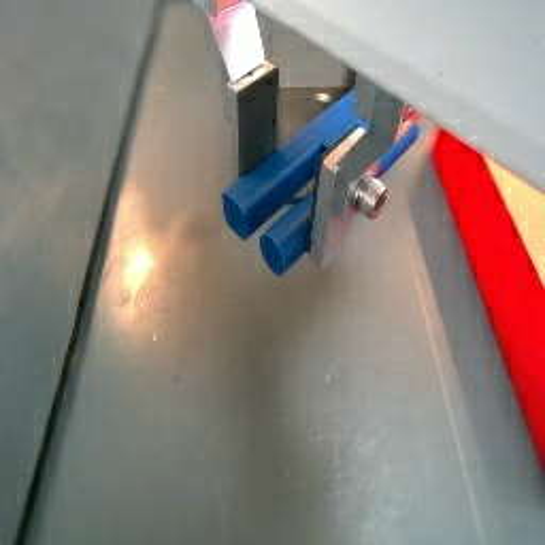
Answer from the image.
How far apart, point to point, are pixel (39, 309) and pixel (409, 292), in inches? Roughly 10.1in.
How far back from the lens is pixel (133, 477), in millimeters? Roughly 194mm.
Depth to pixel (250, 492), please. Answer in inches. Roughly 7.5in.
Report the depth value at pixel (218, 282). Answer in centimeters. Roughly 25.3cm.
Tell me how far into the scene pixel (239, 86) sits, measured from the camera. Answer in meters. Roughly 0.129m.
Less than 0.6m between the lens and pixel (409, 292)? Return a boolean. True
